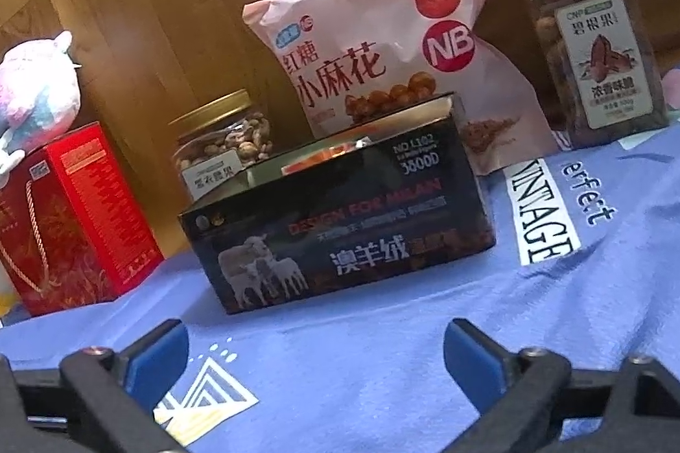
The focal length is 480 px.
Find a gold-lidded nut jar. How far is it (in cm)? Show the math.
Position in the image: (223, 136)
Opposite edges: (175, 165), (262, 114)
Size in the image = sqrt((262 - 175)**2 + (165 - 114)**2) = 101 px
True size ~ 10.0 cm
Depth = focal length * true size / size in the image = 480 * 10.0 / 101 = 47.5 cm
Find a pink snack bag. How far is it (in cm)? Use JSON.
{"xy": [378, 37], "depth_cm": 38.1}
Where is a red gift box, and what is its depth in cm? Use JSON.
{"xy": [69, 232], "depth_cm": 49.8}
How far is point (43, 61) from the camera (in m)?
0.480
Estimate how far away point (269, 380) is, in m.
0.241
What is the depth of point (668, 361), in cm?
13.1
